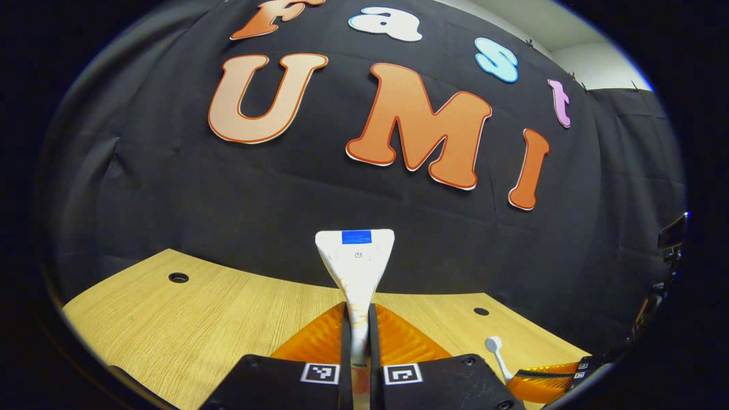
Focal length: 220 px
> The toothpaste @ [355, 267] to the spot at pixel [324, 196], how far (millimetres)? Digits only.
436
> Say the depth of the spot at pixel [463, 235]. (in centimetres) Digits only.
61.3
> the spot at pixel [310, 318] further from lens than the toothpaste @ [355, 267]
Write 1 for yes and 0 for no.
1
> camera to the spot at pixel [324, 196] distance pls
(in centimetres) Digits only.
55.0
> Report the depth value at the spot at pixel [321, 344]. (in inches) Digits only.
3.2
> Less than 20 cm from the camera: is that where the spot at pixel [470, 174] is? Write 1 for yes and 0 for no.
0
